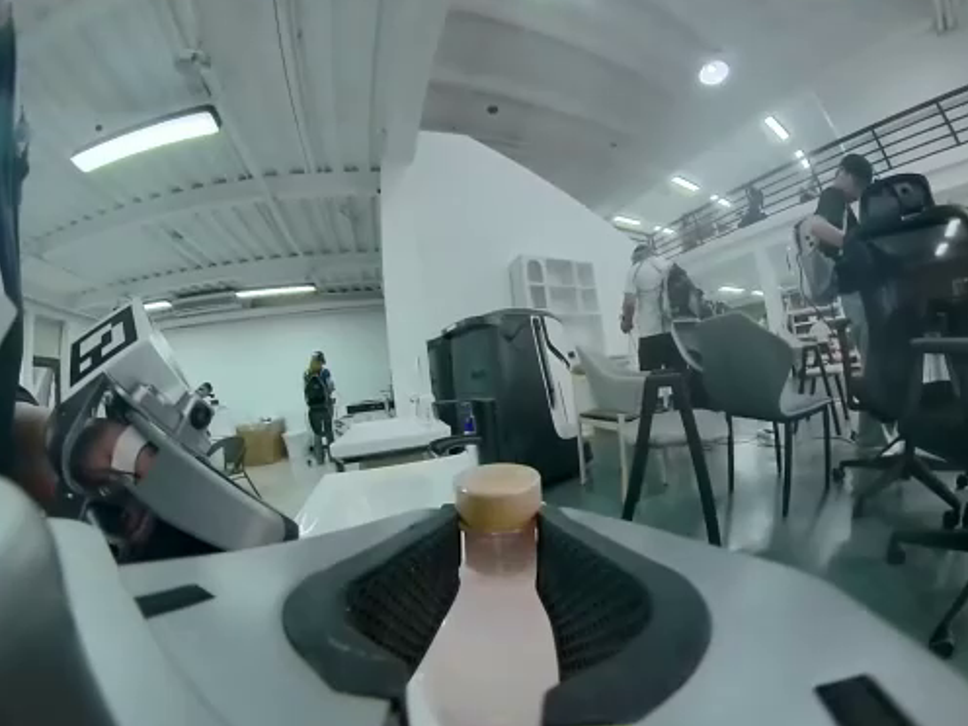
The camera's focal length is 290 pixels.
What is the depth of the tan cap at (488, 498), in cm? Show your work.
True size ~ 3.1 cm
Opposite edges: (455, 498), (541, 498)
Apparent size = 541 - 455 = 86 px
Distance from the camera = focal length * true size / apparent size = 290 * 3.1 / 86 = 10.5 cm
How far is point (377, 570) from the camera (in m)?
0.062
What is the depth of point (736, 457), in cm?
149.0
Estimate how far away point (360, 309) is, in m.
4.628
